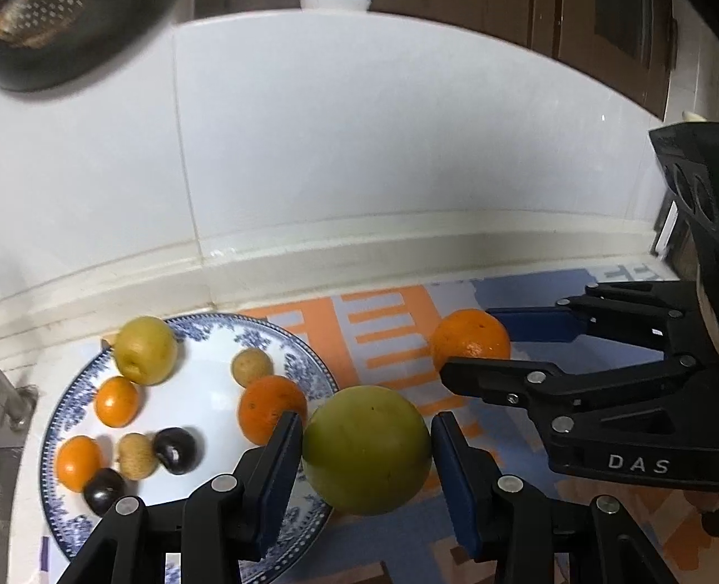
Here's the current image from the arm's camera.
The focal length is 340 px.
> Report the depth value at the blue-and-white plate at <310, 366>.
Roughly 8.6 inches.
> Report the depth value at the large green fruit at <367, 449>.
Roughly 3.9 inches.
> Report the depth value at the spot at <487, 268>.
Roughly 13.9 inches.
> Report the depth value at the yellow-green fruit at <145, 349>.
Roughly 7.5 inches.
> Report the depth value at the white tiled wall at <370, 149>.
Roughly 10.6 inches.
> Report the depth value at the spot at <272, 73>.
Roughly 8.3 inches.
